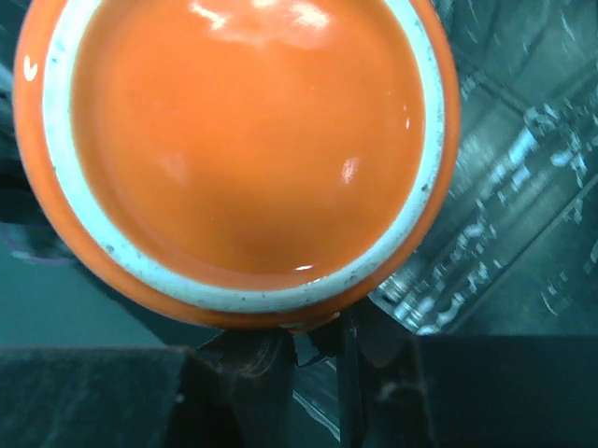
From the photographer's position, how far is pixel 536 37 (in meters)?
0.301

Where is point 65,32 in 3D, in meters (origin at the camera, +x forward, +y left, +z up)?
(0.085, 0.048, 0.039)

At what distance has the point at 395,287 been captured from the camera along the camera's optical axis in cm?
34.2

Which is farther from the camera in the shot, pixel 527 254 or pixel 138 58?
pixel 527 254

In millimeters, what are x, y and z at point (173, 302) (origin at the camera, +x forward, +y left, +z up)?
(92, 28, -18)

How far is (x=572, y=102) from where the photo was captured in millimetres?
294

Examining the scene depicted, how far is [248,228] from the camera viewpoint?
0.101 m

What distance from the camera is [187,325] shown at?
408 millimetres

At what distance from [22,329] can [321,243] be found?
20.18 inches

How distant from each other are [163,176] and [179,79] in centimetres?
2.4

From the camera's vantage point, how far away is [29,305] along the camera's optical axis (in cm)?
47.8

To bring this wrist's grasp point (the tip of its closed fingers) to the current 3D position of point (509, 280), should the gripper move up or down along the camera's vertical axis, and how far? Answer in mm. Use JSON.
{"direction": "down", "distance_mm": 24}

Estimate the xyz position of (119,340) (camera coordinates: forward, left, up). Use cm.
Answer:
(43.6, 19.0, -12.3)

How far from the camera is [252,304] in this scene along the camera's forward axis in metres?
0.094

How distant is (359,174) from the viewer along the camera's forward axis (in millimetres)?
105

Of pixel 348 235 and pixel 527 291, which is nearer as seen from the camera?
pixel 348 235

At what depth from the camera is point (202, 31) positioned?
9.8 cm

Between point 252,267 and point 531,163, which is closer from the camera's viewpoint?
point 252,267

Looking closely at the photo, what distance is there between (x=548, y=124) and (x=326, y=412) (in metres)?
0.304

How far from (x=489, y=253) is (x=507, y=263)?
0.053ft

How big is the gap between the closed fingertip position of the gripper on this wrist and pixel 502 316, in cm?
23.4

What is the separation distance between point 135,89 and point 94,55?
10 millimetres

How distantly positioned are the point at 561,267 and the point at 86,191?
12.90 inches

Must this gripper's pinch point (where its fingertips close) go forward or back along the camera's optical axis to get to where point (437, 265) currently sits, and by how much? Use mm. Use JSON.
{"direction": "forward", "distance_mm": 181}

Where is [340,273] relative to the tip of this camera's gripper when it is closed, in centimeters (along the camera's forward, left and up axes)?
(-4.9, -0.4, 0.8)
